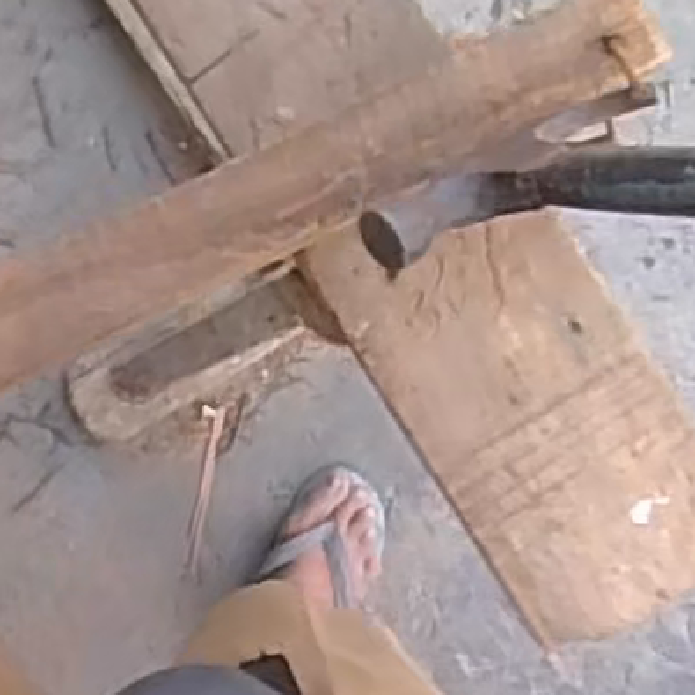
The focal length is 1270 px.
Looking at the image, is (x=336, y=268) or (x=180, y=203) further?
(x=336, y=268)

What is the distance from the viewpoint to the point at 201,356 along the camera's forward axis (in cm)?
110.1

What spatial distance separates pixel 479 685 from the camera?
1.33 m

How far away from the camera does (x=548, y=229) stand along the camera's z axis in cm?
54.0

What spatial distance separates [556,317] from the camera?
0.55 metres

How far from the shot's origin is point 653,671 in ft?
4.38

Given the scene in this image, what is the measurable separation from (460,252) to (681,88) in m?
0.87

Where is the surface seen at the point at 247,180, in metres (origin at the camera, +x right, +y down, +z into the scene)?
(-0.037, -0.063, 0.472)

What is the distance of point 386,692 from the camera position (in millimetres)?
715

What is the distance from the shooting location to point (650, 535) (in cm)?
55.2

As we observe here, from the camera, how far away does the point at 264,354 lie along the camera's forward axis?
1286 mm

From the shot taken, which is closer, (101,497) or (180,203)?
(180,203)

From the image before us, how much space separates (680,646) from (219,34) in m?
0.99

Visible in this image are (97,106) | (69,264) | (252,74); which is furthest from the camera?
(97,106)

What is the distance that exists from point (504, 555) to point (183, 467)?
767 mm

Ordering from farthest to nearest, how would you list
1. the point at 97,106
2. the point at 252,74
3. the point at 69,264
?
the point at 97,106
the point at 252,74
the point at 69,264

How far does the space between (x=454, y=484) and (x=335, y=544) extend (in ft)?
2.42

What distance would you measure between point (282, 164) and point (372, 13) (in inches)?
4.01

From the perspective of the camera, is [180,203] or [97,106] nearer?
[180,203]

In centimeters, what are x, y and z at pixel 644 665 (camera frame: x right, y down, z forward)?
(29.3, 31.4, 133.4)

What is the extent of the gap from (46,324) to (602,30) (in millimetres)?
236

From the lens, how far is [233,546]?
128.8cm

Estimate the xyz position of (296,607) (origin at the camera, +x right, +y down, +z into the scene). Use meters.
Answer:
(-0.035, 0.171, 0.863)
